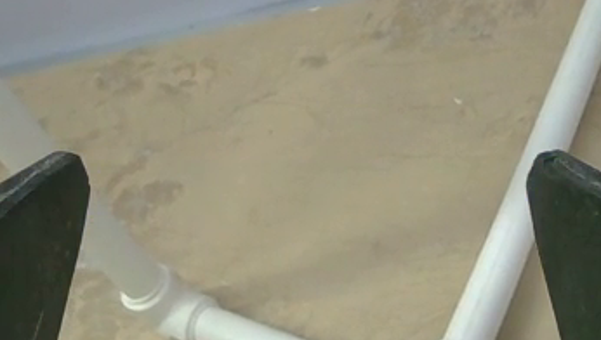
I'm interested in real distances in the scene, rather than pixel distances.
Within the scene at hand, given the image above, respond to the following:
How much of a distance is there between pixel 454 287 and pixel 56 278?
0.346 meters

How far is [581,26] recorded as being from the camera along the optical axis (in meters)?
0.503

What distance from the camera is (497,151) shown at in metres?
0.500

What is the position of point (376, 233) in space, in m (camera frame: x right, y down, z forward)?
(0.049, 0.040, 0.496)

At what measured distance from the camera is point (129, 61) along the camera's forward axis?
713mm

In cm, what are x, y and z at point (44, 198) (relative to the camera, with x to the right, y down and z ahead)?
(-4.4, 0.5, 13.2)

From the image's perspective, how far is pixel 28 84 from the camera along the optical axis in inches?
29.58

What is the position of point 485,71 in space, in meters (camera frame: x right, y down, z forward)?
(0.135, -0.072, 0.544)

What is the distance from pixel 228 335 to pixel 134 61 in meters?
0.342

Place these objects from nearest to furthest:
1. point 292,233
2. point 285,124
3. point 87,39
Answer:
point 292,233 < point 285,124 < point 87,39

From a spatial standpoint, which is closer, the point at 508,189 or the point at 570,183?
the point at 570,183

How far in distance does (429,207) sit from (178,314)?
6.75 inches

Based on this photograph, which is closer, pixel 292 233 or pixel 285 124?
pixel 292 233

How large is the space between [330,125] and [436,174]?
0.099 metres

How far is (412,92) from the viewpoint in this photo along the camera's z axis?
557mm

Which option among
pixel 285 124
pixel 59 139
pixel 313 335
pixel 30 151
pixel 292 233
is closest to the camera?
pixel 30 151

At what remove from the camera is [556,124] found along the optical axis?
46.3cm

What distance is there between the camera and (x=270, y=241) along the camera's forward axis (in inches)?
20.55

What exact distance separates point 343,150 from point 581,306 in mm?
413

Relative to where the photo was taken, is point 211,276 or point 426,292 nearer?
point 426,292

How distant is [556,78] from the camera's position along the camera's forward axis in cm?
48.3

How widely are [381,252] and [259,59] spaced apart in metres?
0.233

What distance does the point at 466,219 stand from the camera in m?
0.477
